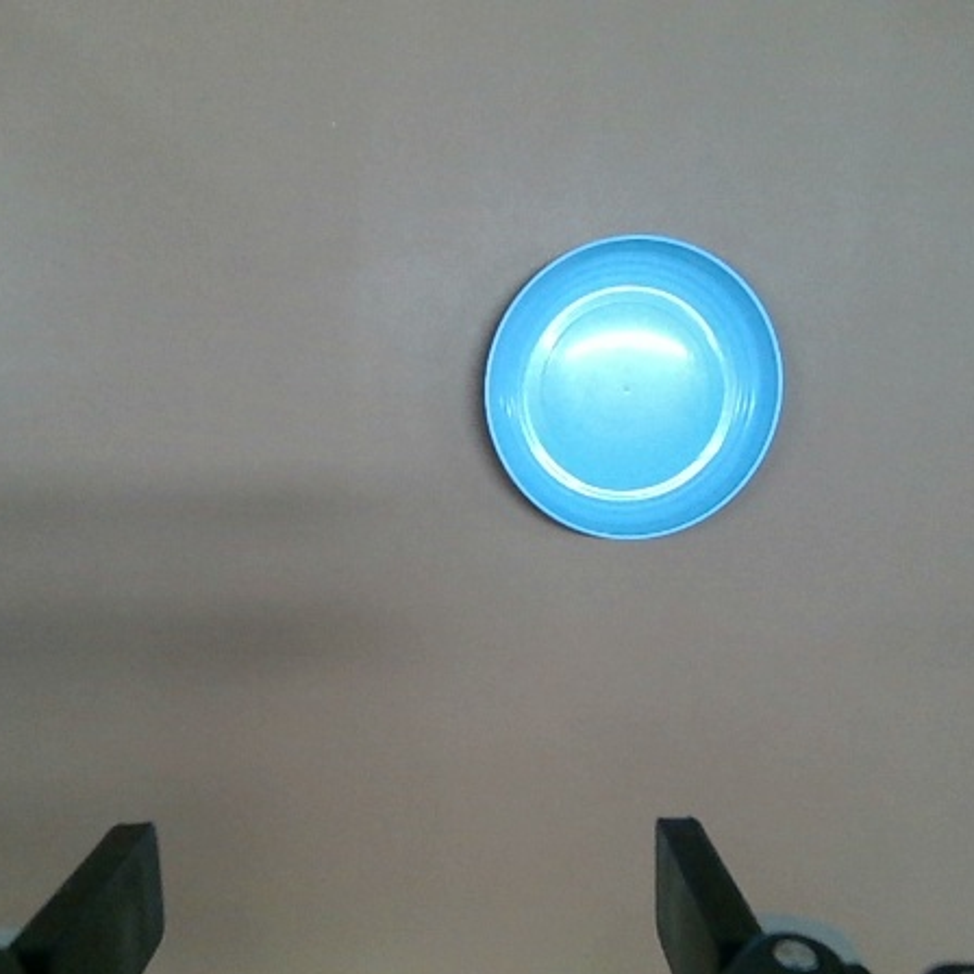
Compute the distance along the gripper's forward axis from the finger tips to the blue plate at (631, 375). Estimated 41.4 cm.
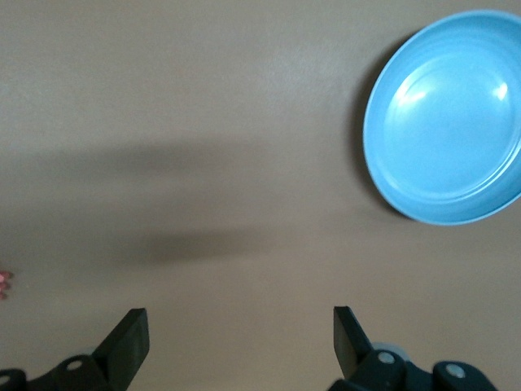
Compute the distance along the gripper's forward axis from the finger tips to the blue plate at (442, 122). Estimated 16.1 cm.
